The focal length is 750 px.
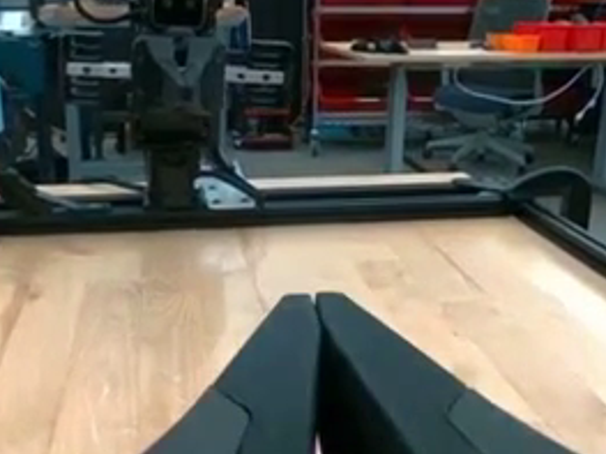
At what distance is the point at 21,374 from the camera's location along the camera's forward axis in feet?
1.554

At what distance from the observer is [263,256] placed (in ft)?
2.261

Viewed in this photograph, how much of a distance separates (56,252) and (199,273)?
147 mm

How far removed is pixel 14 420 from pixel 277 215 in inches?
15.42

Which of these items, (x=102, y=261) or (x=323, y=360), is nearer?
(x=323, y=360)

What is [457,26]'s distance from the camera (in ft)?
13.392

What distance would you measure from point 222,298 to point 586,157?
4073 mm

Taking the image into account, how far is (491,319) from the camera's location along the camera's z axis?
57.4 centimetres

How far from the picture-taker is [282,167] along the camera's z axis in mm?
4131

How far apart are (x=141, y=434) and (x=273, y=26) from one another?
13.150ft

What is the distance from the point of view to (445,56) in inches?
126.22

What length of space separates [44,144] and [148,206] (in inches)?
86.25

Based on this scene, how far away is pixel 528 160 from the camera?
4.315 m

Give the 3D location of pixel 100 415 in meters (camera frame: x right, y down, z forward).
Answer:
(-0.120, 0.111, 0.436)

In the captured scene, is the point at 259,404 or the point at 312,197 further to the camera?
the point at 312,197

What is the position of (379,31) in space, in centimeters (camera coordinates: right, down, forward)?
(40.3, -106.6, 407.5)

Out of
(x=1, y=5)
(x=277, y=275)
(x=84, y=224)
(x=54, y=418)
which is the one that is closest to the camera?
(x=54, y=418)

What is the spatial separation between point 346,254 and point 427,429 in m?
0.634

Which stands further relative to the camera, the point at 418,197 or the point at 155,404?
the point at 418,197

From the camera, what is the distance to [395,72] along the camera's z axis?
348.6cm

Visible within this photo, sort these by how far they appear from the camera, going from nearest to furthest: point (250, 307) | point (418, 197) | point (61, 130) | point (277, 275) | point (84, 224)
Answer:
point (250, 307) → point (277, 275) → point (84, 224) → point (418, 197) → point (61, 130)

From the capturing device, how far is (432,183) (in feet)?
2.870

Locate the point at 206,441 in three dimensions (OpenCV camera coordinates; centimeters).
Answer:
(-0.8, 1.8, 6.3)
